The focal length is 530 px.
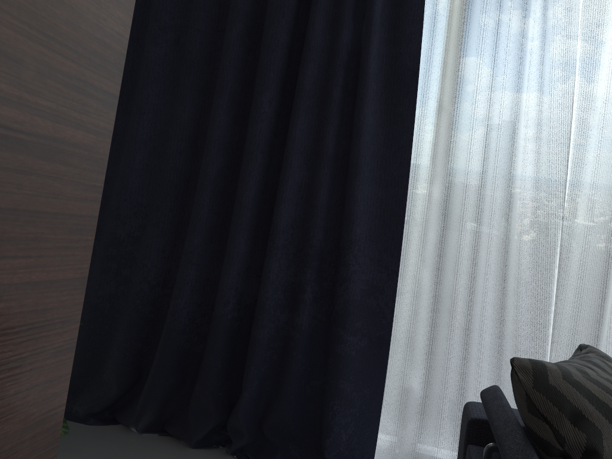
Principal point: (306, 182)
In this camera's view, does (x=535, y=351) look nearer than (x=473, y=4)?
Yes

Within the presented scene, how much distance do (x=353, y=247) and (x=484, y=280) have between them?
1.78 ft

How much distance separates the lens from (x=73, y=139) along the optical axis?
992mm

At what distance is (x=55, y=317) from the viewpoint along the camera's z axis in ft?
3.28

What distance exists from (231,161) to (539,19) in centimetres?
142

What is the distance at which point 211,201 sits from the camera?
228cm

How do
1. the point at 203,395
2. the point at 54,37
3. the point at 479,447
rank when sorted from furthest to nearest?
the point at 203,395
the point at 479,447
the point at 54,37

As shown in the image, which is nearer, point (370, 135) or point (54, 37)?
point (54, 37)

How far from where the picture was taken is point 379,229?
215 cm

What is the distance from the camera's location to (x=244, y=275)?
2243 mm

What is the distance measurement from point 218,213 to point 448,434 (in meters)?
1.29

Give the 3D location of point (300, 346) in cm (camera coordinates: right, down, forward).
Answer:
(-2, 67, 215)

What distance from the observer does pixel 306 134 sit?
7.35 ft

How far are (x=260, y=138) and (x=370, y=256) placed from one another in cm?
67

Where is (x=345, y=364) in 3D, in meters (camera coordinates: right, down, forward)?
(0.16, 0.72, 2.08)

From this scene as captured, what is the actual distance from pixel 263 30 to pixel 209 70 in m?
0.31

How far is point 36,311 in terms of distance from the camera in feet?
3.11

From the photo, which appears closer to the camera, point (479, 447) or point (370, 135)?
point (479, 447)

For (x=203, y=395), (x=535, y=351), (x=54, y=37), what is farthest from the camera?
(x=203, y=395)

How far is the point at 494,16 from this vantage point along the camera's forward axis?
2198mm

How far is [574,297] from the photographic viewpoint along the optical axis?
80.2 inches

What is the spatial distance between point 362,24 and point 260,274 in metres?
1.17

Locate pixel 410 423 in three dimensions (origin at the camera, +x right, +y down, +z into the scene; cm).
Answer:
(42, 96, 210)
